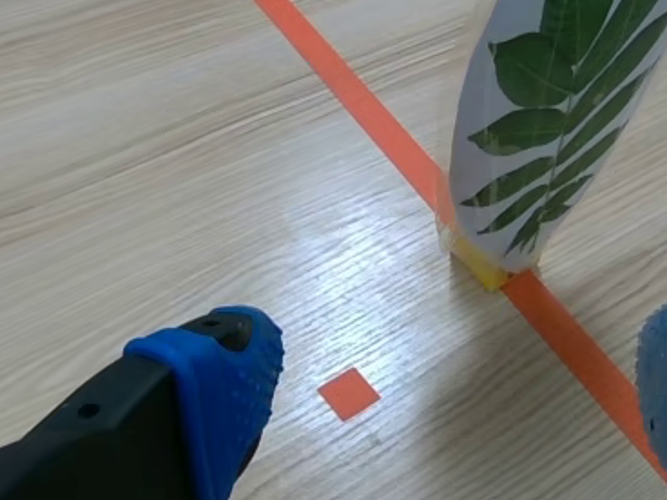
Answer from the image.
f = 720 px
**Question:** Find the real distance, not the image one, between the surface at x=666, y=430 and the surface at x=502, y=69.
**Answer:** Approx. 12.7 cm

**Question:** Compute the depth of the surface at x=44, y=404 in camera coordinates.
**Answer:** Approx. 31.4 cm

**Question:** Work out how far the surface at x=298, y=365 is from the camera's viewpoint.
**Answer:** Approx. 31.9 cm

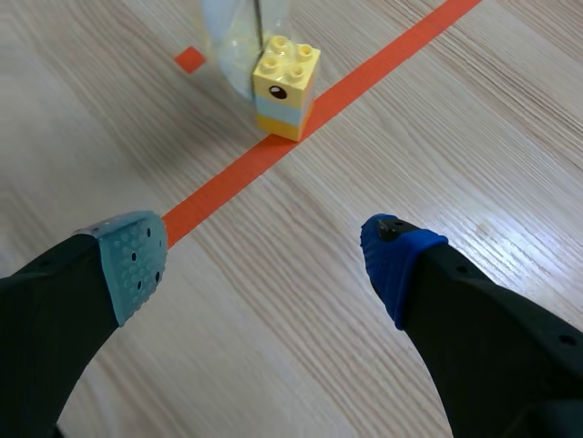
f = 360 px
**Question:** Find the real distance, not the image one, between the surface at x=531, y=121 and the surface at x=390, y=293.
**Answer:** Approx. 24.6 cm

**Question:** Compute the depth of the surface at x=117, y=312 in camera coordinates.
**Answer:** Approx. 10.6 cm

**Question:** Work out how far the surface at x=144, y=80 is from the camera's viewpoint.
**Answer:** Approx. 27.1 cm

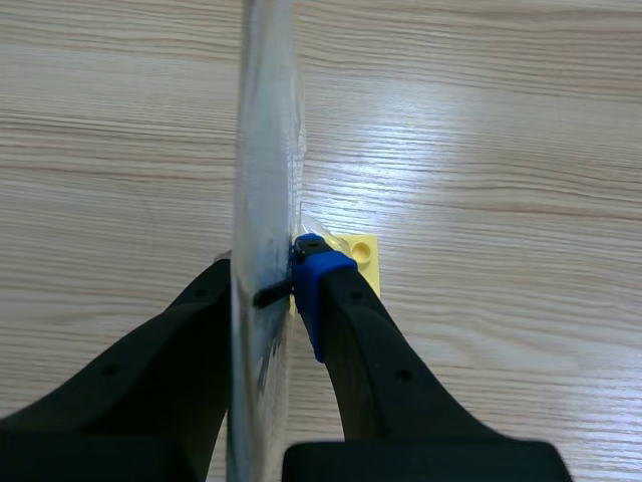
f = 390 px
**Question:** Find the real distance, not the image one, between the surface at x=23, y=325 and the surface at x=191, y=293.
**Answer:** Approx. 17.0 cm

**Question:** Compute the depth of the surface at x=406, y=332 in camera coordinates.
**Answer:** Approx. 21.7 cm

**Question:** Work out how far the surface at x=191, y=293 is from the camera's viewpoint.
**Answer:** Approx. 9.5 cm

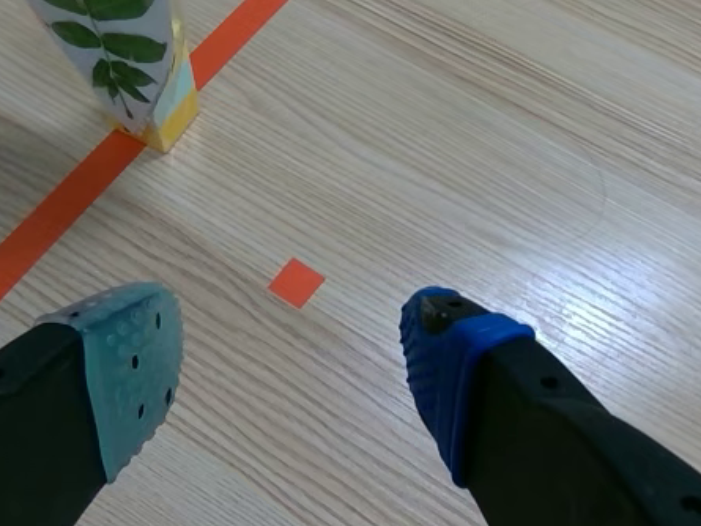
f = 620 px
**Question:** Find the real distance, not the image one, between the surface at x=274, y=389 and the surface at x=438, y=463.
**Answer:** Approx. 7.9 cm

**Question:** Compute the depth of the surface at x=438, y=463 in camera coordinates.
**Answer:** Approx. 26.5 cm

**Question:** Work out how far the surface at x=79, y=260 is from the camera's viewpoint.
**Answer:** Approx. 28.8 cm

